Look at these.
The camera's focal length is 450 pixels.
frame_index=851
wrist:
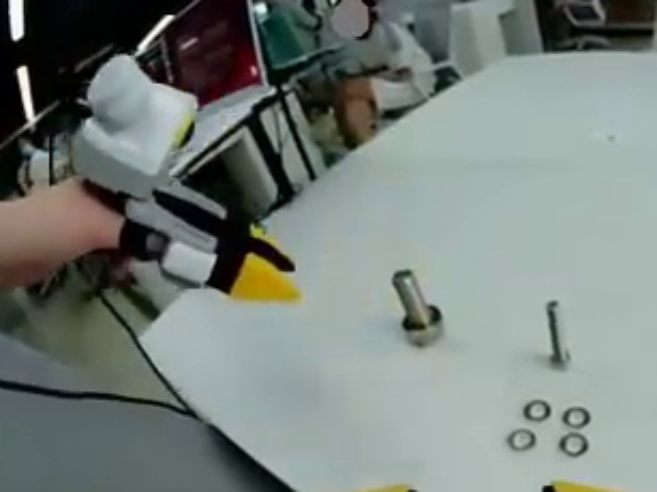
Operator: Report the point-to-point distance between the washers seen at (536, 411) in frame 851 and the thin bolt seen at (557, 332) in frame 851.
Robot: 2.3 inches
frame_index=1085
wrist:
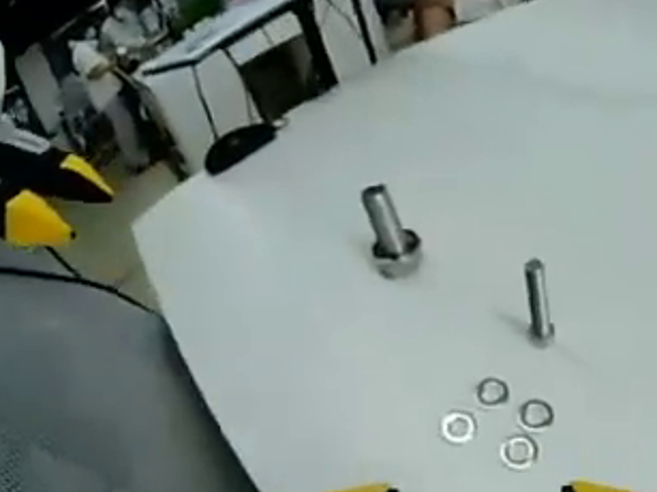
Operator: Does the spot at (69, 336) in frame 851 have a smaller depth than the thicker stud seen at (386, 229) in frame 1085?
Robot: No
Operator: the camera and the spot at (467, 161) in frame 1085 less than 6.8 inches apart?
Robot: No
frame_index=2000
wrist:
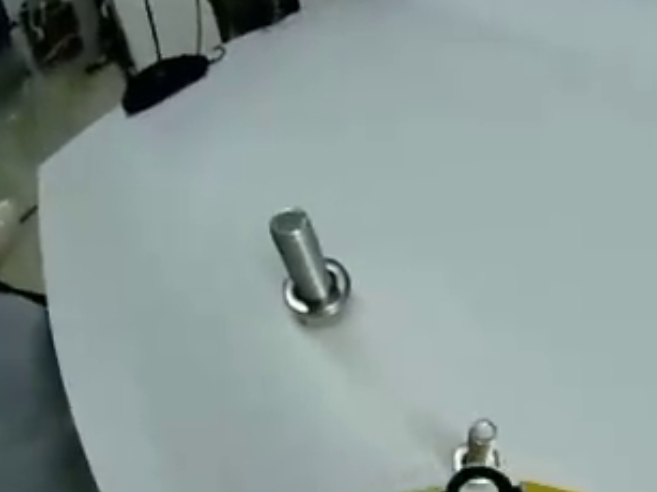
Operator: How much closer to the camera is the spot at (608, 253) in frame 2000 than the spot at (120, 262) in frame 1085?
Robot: 86.9 inches
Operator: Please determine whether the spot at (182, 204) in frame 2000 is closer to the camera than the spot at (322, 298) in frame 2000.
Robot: No
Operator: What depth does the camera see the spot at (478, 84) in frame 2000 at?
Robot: 14.6 inches
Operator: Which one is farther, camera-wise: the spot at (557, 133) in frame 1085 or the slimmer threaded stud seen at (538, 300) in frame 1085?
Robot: The spot at (557, 133) in frame 1085
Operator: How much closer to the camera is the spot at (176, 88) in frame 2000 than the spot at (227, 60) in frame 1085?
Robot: 61.6 inches
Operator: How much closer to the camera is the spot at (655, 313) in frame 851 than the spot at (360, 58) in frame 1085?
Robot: 79.3 inches
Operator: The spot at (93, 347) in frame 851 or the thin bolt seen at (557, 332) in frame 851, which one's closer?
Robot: The thin bolt seen at (557, 332) in frame 851
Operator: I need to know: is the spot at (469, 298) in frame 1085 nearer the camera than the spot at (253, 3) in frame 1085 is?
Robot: Yes
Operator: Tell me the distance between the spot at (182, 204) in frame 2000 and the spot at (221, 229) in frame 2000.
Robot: 2.2 inches
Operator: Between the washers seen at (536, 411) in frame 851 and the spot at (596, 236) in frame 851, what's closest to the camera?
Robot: The washers seen at (536, 411) in frame 851
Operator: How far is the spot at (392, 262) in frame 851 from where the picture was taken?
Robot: 20.2 inches
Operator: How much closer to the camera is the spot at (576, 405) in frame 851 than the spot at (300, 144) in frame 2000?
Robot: 3.8 inches
